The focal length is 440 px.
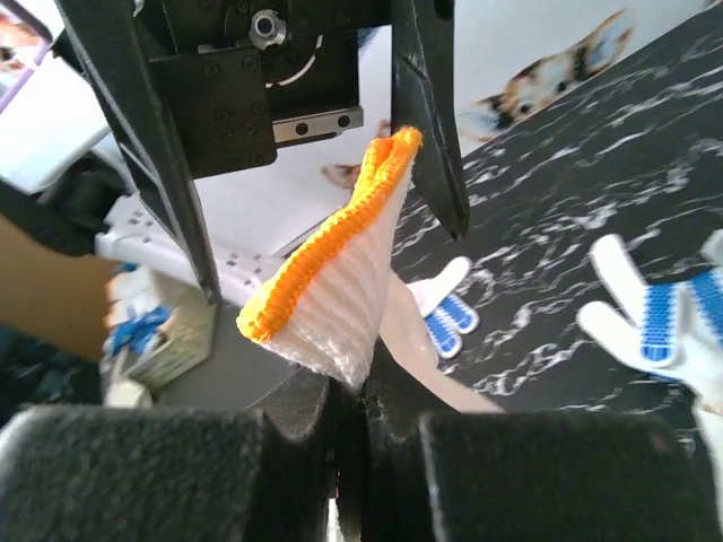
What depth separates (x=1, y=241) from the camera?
1.053 meters

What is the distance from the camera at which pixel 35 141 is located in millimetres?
335

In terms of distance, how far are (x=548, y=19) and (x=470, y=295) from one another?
0.413m

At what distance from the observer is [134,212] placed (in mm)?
441

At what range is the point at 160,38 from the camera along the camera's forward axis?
165mm

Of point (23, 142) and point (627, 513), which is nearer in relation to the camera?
point (627, 513)

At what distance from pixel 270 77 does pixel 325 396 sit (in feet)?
0.495

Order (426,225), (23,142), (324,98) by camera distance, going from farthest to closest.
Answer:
(426,225), (23,142), (324,98)

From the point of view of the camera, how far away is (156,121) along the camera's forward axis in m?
0.134

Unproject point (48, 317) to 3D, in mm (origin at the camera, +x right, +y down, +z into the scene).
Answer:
(-912, 122, 1271)

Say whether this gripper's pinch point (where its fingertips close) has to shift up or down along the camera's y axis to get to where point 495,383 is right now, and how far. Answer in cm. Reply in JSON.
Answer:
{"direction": "down", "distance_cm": 9.1}

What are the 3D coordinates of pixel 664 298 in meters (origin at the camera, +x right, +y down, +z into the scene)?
(0.261, 0.020, 0.379)

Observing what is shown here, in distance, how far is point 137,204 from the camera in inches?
17.45

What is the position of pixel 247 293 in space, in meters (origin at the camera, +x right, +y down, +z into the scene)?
(-0.123, 0.018, 0.478)

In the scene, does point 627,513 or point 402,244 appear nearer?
point 627,513

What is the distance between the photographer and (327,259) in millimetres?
98

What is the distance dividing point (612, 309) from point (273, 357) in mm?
486

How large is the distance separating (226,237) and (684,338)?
2.422ft

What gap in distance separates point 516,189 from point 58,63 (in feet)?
1.653

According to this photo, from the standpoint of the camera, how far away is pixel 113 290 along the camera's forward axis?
0.946 metres

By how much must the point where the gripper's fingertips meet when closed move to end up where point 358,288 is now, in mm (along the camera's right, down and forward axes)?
(2, -17, -46)

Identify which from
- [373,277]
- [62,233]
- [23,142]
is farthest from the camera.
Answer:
[62,233]

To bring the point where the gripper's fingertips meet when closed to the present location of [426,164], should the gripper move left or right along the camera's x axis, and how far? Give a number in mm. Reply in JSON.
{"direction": "right", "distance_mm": 27}

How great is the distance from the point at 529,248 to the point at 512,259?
2.2cm

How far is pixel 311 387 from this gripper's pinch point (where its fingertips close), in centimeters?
6.1

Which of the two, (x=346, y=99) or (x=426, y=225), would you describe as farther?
(x=426, y=225)

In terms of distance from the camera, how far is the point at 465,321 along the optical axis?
0.516m
